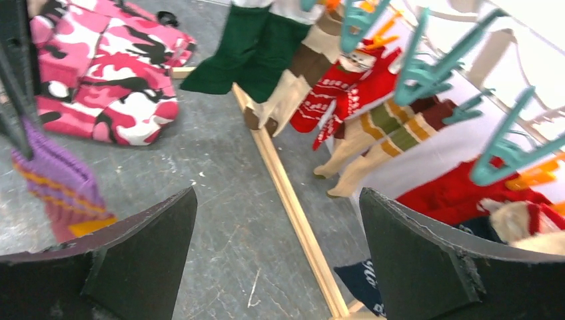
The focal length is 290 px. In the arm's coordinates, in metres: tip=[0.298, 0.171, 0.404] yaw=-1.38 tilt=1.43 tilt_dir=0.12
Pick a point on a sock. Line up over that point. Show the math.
Sock: pixel (364, 129)
Going straight down, the gripper lands at: (157, 282)
Error right in the picture ≈ 0.280 m
Error up in the picture ≈ 0.261 m
Picture right, in the arm's axes = (cos(yaw), sin(yaw)) = (cos(-1.38), sin(-1.38)) = (0.190, -0.982)
Picture up, in the arm's axes = (-sin(yaw), cos(yaw)) = (0.982, 0.190)
Move = error right · picture right + error up · picture up = 0.280 · (0.190, -0.982) + 0.261 · (0.982, 0.190) = (0.310, -0.225) m
New position = tip + move = (0.298, 0.171) + (0.310, -0.225) = (0.608, -0.054) m
Length of the move = √(0.310² + (-0.225)²) = 0.383 m
Lined up already (within 0.02 m)? 0.383 ≥ 0.02, so no
